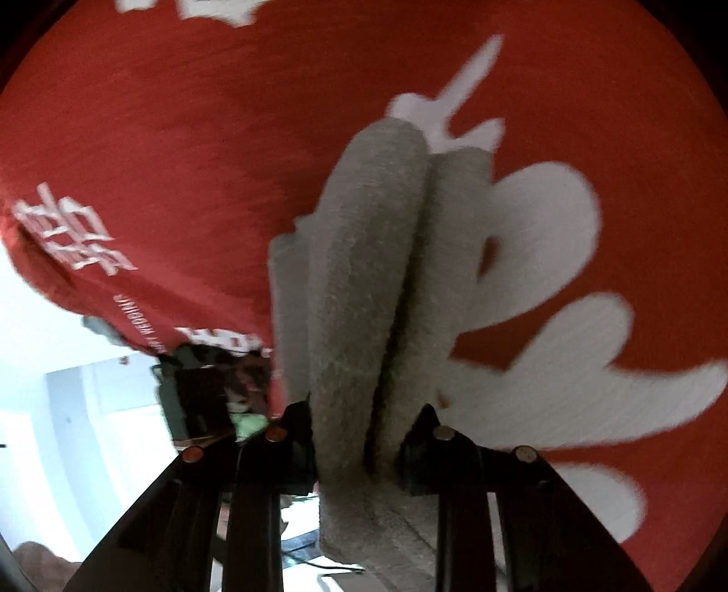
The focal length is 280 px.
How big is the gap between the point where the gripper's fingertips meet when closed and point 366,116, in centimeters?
16.1

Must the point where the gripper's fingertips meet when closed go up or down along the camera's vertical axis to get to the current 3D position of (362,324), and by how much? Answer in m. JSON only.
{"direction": "up", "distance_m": 0.031}

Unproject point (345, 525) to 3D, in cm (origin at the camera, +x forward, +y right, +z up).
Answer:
(8.9, -0.5, -8.9)

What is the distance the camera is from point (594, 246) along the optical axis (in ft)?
0.24

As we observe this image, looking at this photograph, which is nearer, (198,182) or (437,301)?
(437,301)

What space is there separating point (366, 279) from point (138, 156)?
22.1cm

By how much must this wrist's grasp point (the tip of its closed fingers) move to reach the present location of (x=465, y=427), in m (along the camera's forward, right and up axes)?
(0.008, 0.058, -0.030)

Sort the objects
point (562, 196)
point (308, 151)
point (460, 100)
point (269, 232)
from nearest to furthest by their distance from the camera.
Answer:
point (562, 196)
point (460, 100)
point (308, 151)
point (269, 232)

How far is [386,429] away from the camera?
0.09 m

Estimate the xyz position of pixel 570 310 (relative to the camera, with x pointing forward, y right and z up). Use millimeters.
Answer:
(86, 82, -1)

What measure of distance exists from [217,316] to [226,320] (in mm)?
19

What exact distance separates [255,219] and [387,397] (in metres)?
0.21

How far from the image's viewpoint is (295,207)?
23.1 centimetres

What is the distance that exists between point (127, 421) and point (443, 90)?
2888 millimetres

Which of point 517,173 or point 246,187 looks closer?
point 517,173

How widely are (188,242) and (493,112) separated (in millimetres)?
308

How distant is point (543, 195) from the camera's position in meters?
0.09

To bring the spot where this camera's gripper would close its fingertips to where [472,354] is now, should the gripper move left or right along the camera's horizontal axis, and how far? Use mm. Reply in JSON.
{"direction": "right", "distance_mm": 57}

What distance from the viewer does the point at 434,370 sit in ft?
0.31

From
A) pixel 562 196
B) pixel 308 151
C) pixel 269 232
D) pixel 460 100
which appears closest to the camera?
pixel 562 196

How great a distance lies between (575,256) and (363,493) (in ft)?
0.39

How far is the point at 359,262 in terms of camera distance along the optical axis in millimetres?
79

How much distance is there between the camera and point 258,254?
0.29 meters

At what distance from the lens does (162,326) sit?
1.839 ft

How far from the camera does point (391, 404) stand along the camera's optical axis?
3.59 inches

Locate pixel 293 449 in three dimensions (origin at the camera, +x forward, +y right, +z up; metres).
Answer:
(0.076, -0.019, -0.043)
